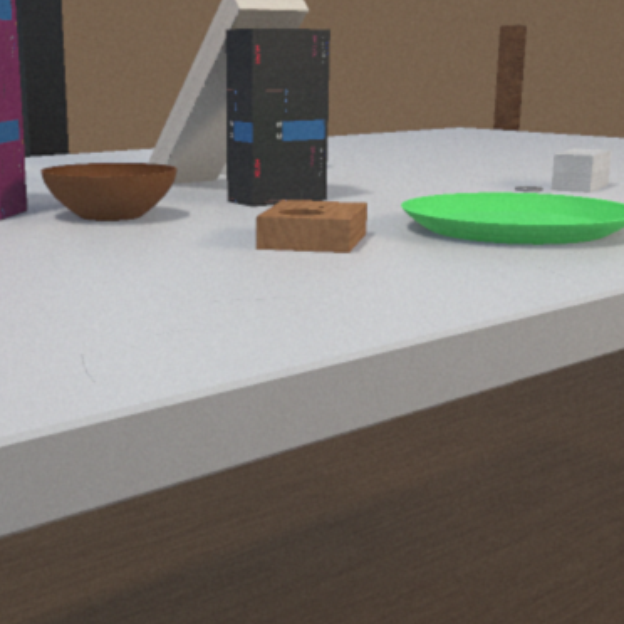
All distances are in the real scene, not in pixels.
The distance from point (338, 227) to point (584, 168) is 32.3cm.
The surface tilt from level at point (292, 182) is 90 deg.
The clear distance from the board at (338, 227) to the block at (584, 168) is 25.8cm.
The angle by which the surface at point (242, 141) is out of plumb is 0 deg.
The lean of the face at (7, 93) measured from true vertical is 0 deg.
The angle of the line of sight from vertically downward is 77 deg.
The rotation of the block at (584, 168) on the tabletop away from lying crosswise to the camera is 62 deg.
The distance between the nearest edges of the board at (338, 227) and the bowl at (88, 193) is 8.0cm.
